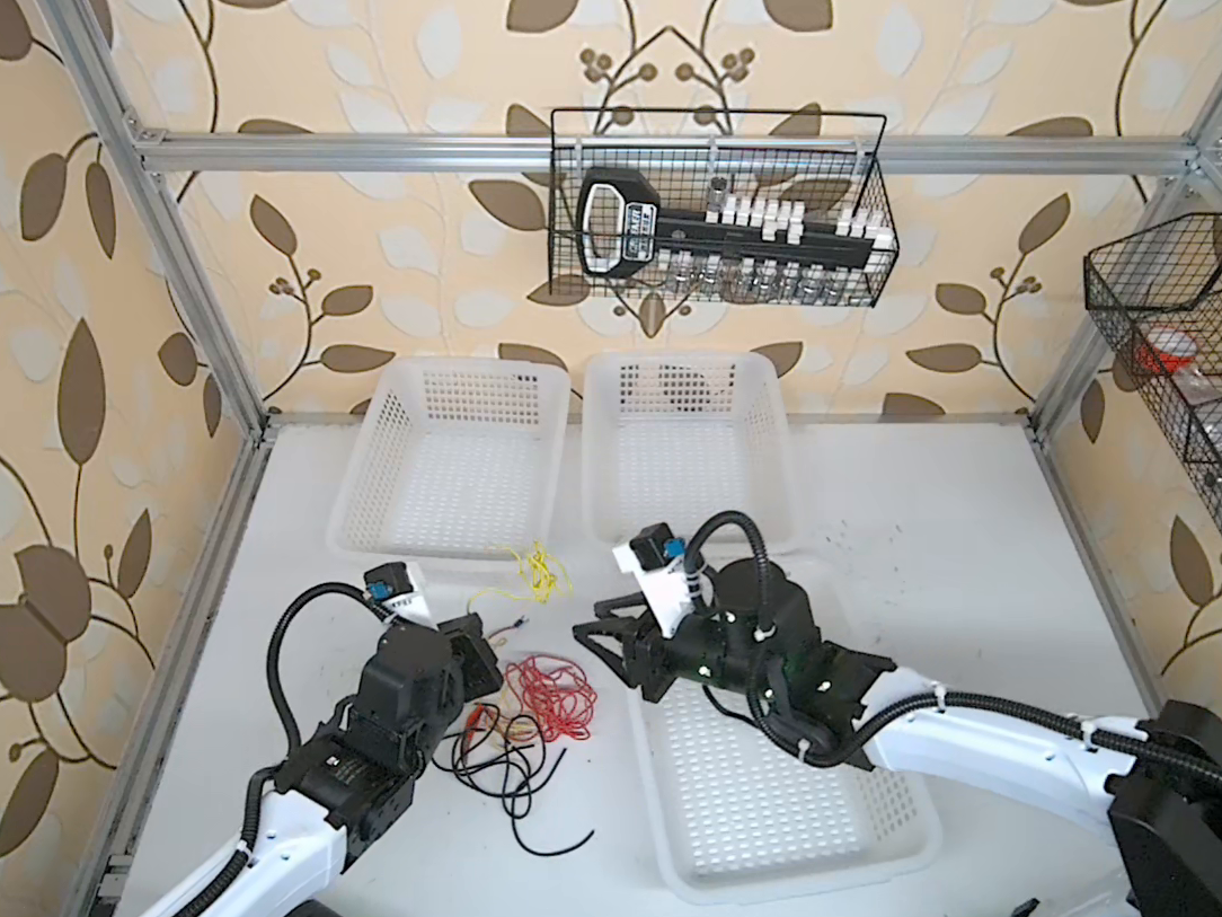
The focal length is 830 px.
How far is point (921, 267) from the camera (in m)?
1.059
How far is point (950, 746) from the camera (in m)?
0.545
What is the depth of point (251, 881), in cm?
51.1
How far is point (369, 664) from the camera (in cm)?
60.3
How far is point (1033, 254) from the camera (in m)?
1.040
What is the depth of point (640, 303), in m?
1.112
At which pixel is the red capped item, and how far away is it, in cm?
(1163, 351), 81.7 cm
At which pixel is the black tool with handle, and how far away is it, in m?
(623, 230), 0.857 m
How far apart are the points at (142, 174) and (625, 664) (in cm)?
77.8
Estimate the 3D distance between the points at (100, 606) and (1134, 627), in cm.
123.9
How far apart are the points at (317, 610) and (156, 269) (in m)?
0.566
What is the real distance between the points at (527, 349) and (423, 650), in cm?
63.6
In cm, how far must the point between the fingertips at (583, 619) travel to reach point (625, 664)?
8.3
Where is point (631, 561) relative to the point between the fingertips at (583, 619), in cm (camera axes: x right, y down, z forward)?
4.2, -6.2, -8.8
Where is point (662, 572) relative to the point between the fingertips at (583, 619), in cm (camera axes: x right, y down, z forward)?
6.7, -5.3, -9.6
